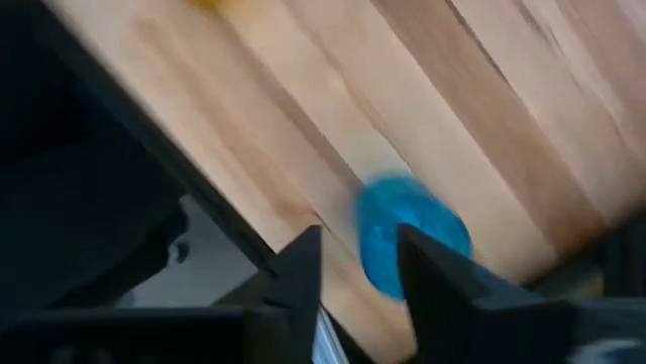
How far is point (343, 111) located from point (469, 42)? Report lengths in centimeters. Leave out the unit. 10.3
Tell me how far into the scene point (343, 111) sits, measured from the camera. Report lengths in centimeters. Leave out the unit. 25.1
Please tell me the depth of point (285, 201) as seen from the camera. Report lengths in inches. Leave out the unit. 10.5
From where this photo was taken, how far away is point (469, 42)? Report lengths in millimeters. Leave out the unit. 236
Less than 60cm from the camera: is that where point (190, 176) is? Yes.
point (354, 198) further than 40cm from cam No.
